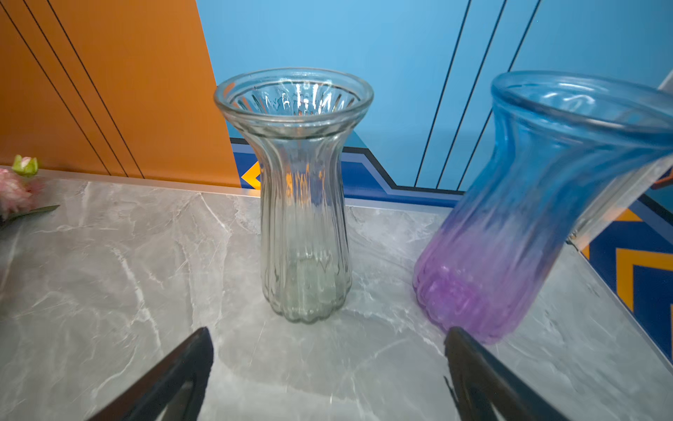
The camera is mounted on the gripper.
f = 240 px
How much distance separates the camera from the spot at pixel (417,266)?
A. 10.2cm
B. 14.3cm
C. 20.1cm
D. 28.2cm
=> D
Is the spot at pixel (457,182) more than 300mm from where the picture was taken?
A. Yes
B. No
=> A
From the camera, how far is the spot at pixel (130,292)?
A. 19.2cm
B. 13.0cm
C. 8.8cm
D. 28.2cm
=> D
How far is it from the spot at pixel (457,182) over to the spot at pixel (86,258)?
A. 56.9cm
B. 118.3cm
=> A
